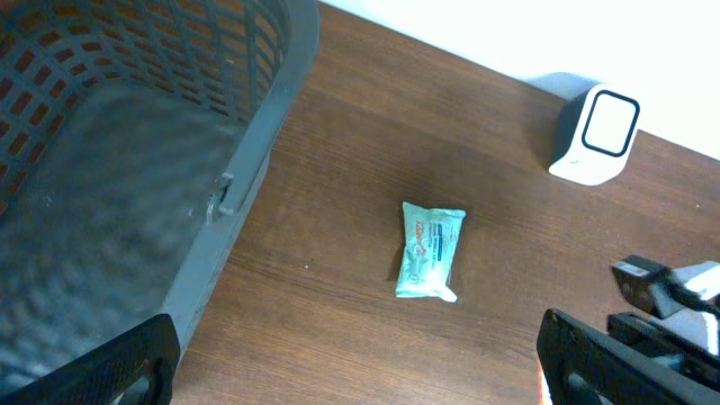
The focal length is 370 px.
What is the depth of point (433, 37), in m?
0.57
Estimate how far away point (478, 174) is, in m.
0.55
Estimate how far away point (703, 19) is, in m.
0.42
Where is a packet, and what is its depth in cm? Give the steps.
Location: (433, 224)
Opposite edges: (426, 296), (434, 209)
Size in the image = √((434 − 426)² + (296 − 209)²) = 87 px
Actual size ≈ 11.8 cm
Distance = focal length × actual size / size in the image = 370 × 11.8 / 87 = 50.2 cm
